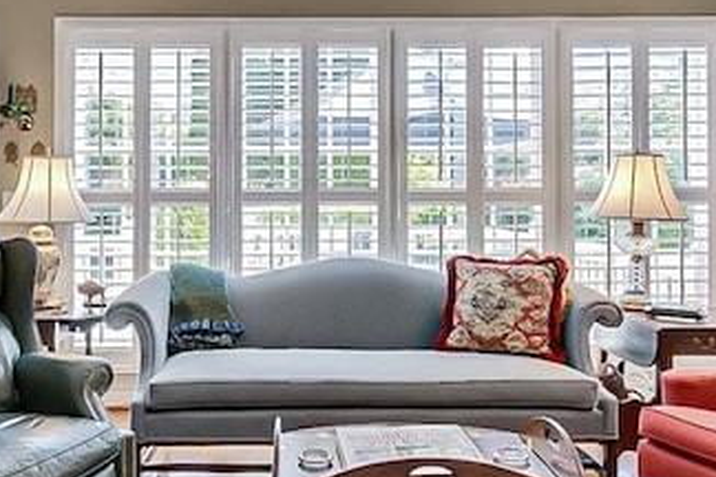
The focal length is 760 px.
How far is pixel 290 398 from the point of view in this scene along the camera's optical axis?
2901mm

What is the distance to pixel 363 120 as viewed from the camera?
4272mm

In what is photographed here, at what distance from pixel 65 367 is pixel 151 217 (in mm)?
1933

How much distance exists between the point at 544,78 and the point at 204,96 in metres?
1.89

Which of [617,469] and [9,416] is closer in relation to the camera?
[9,416]

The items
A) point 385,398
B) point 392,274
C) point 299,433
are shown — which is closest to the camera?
point 299,433

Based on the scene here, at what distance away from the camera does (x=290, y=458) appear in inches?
79.5

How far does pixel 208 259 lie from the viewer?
4233 millimetres

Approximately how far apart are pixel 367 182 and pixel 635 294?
152 centimetres

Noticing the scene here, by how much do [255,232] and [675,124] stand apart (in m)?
2.43

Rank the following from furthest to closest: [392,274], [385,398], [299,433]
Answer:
1. [392,274]
2. [385,398]
3. [299,433]

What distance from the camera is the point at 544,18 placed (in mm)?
4325

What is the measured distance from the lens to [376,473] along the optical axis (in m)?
1.77

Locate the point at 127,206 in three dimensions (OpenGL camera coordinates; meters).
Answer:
(-1.30, 0.17, -4.24)

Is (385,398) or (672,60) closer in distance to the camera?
(385,398)

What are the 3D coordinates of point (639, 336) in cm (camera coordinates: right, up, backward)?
(124, -44, -336)

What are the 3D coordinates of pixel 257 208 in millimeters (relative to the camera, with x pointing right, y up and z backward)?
(-564, 161, -4241)

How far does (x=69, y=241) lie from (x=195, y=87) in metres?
1.12

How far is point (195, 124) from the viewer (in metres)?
4.24

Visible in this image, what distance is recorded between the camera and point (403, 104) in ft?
14.1

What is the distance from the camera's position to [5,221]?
12.5ft

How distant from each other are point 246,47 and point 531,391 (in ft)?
8.12

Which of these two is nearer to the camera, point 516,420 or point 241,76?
point 516,420
